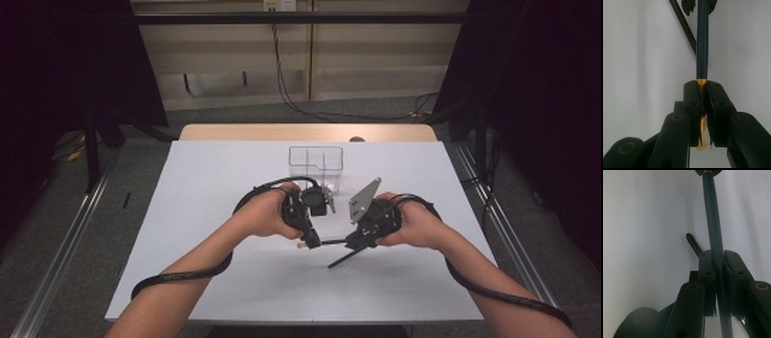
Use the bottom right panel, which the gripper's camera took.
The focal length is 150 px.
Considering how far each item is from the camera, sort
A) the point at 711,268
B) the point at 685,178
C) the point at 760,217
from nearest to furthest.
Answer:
the point at 711,268
the point at 760,217
the point at 685,178

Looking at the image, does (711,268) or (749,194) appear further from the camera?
(749,194)

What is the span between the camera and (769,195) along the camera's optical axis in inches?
6.51

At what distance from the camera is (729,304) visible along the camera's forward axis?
0.281ft

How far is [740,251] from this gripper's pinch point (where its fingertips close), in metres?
0.060

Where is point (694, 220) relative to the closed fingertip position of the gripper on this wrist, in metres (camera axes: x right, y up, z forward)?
(-0.012, 0.045, 0.061)

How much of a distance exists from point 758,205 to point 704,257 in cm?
11.3

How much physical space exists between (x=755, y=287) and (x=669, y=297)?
109mm

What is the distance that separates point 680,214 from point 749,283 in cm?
12.6

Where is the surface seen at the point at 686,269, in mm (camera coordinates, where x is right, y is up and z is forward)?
(-1, -17, 162)

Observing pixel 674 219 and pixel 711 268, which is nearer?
pixel 711 268

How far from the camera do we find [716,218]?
95 mm

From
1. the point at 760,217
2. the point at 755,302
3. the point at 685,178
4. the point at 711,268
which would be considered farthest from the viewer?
the point at 685,178

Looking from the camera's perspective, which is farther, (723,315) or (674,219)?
(674,219)

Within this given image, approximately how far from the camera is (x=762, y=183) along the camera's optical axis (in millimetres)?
169

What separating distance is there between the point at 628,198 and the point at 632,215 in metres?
0.023

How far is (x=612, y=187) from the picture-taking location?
7.58 inches

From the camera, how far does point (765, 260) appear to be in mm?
153

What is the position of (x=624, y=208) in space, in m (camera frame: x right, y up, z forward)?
(-0.072, 0.053, 0.185)

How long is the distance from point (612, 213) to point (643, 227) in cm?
4.2

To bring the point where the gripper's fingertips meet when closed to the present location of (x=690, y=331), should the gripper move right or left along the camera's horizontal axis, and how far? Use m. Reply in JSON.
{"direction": "left", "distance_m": 0.020}

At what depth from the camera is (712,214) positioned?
3.70 inches

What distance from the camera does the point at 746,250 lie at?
0.158 metres

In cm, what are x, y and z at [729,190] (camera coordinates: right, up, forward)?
(5.0, 7.5, 17.3)

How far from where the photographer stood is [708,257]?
0.323 ft

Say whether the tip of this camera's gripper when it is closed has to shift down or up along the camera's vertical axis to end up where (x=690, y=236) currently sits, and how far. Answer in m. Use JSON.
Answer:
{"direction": "up", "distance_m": 0.025}
